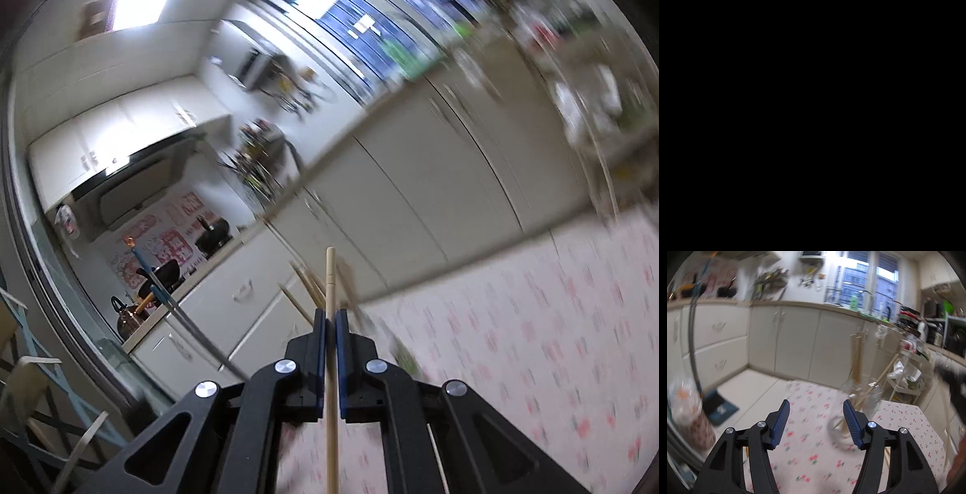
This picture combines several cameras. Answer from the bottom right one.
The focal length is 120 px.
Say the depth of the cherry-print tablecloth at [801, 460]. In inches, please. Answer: About 5.7 inches.
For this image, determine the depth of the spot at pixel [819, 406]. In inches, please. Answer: About 11.1 inches.
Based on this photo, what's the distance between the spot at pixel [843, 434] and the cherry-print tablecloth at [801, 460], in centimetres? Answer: About 10.1 centimetres.
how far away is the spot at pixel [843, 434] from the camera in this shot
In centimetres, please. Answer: About 20.5 centimetres.
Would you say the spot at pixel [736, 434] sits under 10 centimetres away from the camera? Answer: Yes.
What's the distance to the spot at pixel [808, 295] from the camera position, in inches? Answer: About 50.4 inches.
